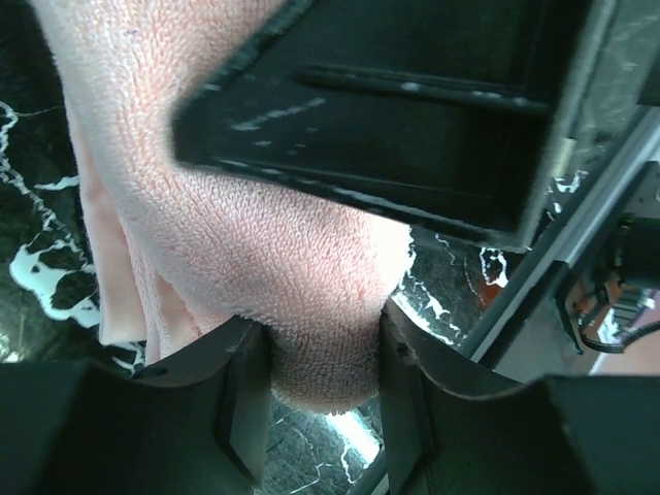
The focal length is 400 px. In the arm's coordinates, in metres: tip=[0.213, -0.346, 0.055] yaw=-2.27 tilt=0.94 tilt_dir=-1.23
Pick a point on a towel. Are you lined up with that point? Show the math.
Towel: at (196, 248)
Spot straight below the gripper: (271, 284)
Gap right in the image ≈ -0.051 m
Gap up in the image ≈ 0.024 m
Image right, in the arm's axes = (cos(yaw), sin(yaw)) = (cos(-2.27), sin(-2.27)) = (-0.644, -0.765)
Image up, in the arm's axes = (-sin(yaw), cos(yaw)) = (0.765, -0.644)
Move = gap right × image right + gap up × image up = -0.051 × (-0.644, -0.765) + 0.024 × (0.765, -0.644) = (0.051, 0.024) m
Target = tip + move = (0.213, -0.346) + (0.051, 0.024) = (0.264, -0.322) m
Distance to move = √(0.051² + 0.024²) = 0.056 m
Lined up (within 0.02 m)? 0.056 ≥ 0.02, so no
